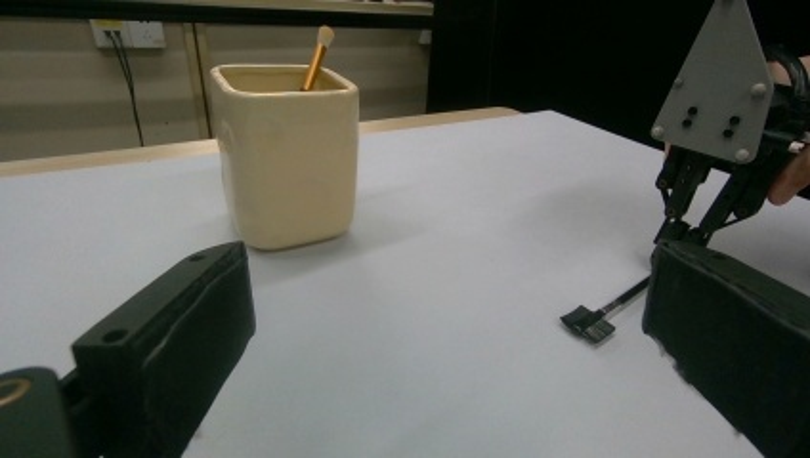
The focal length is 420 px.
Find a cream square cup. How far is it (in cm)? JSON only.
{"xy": [285, 128], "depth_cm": 24.3}
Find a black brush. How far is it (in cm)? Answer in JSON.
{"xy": [585, 321], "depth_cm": 25.6}
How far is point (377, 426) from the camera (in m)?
0.187
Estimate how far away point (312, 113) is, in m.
0.248
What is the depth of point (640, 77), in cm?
109.6
